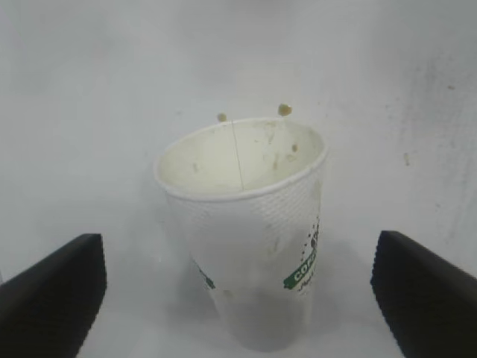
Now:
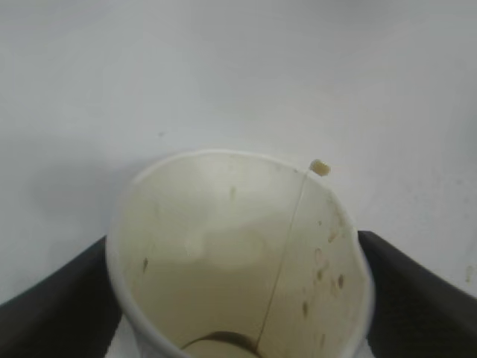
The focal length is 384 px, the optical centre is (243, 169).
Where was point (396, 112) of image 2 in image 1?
[334, 54]
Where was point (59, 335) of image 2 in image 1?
on the gripper
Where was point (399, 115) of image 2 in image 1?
[337, 55]
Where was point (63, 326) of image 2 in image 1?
on the gripper
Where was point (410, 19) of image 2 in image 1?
out of view
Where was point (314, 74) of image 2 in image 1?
[269, 42]
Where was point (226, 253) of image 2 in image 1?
[232, 184]
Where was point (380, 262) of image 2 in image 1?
on the gripper
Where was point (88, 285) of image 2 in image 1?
on the gripper
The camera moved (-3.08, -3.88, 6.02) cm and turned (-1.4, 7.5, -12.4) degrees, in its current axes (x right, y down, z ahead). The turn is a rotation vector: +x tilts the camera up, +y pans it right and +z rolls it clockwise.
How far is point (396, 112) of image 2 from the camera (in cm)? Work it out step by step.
In image 1: (334, 54)
Lens distortion: small
With the camera's turn undone = (334, 54) rotated by (1.4, -7.5, 12.4) degrees = (306, 63)
Shift in x = 306 - 396 = -90 px
Pixels from centre = 306 - 243 = 63 px
Depth = (focal length · move right - pixels from centre · move ahead) / shift = (384 · (-3.08) - 63 · 6.02) / (-90) = (-1182.72 - 379.26) / (-90) = -1561.98 / (-90) = 17.4 cm
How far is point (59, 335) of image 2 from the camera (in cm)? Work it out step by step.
In image 1: it moves with the camera, so can't triangulate
Estimated depth ≈ 7.7 cm
